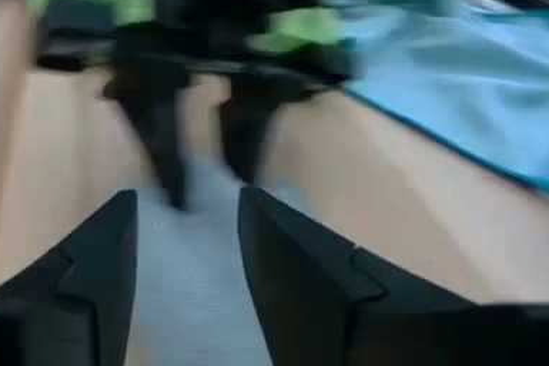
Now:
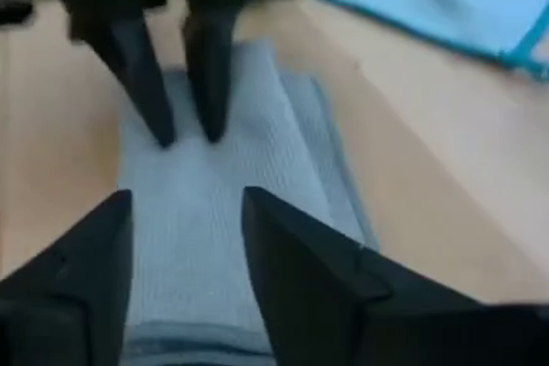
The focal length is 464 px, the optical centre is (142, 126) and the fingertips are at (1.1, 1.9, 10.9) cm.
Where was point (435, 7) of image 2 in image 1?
[469, 126]
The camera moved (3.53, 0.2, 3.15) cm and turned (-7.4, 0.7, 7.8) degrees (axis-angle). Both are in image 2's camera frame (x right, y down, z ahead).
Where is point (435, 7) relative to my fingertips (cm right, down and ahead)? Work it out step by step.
In image 1: (469, 126)
Lens distortion: small
With the camera's turn undone = (469, 126) rotated by (7.4, -0.7, -7.8) degrees = (458, 22)
Shift in x = 458 − 435 = 23 px
Pixels from centre = 458 − 142 = 316 px
Depth = (focal length × move right − pixels from centre × move ahead) / shift = (464 × 3.53 − 316 × 3.15) / 23 = (1637.92 − 995.4) / 23 = 642.52 / 23 = 27.9 cm
Right of the camera ≈ 17.8 cm
Down from the camera ≈ -7.2 cm
Offset = (right, down, depth) − fingertips = (17.8, -7.2, 27.9) − (1.1, 1.9, 10.9) = (16.7, -9.1, 17.0) cm
Would closing now pinch that exact spot? no
